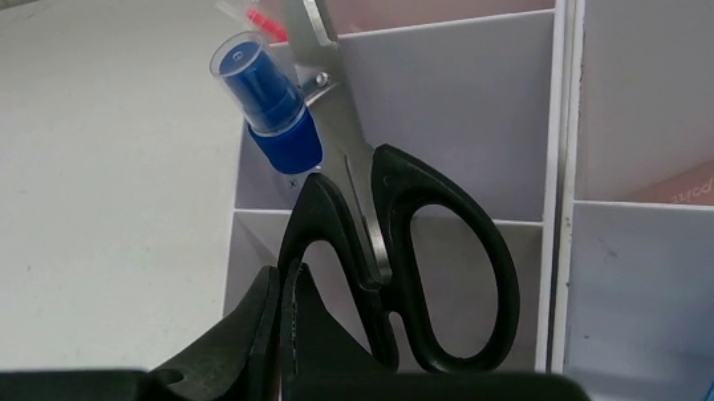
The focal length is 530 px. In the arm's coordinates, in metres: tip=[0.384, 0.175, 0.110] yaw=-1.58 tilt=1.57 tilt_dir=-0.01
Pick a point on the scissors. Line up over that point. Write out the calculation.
Scissors: at (358, 203)
Where the gripper would land: (377, 384)
Offset right in the picture ≈ 0.025 m (as if seen from straight overhead; perspective puts the point's pixel left of the landing spot)
Offset up in the picture ≈ 0.011 m
Picture right, in the arm's axes = (cos(yaw), sin(yaw)) = (cos(-1.58), sin(-1.58)) = (-0.009, -1.000)
Picture up, in the arm's axes = (-sin(yaw), cos(yaw)) = (1.000, -0.009)
Move = offset right · picture right + offset up · picture up = 0.025 · (-0.009, -1.000) + 0.011 · (1.000, -0.009) = (0.011, -0.025) m
New position = tip + move = (0.384, 0.175) + (0.011, -0.025) = (0.395, 0.150) m
Distance to move = √(0.011² + (-0.025)²) = 0.027 m
Already lined up (within 0.02 m)? 0.027 ≥ 0.02, so no
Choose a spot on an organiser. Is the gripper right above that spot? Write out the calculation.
Organiser: at (641, 303)
Where the gripper would land: (377, 384)
Offset right in the picture ≈ 0.093 m
Offset up in the picture ≈ -0.005 m (as if seen from straight overhead; perspective puts the point's pixel above the landing spot)
Picture right, in the arm's axes = (cos(yaw), sin(yaw)) = (cos(-1.58), sin(-1.58)) = (-0.009, -1.000)
Picture up, in the arm's axes = (-sin(yaw), cos(yaw)) = (1.000, -0.009)
Move = offset right · picture right + offset up · picture up = 0.093 · (-0.009, -1.000) + (-0.005) · (1.000, -0.009) = (-0.006, -0.093) m
New position = tip + move = (0.384, 0.175) + (-0.006, -0.093) = (0.378, 0.082) m
Distance to move = √((-0.006)² + (-0.093)²) = 0.093 m
Lined up (within 0.02 m)? 0.093 ≥ 0.02, so no
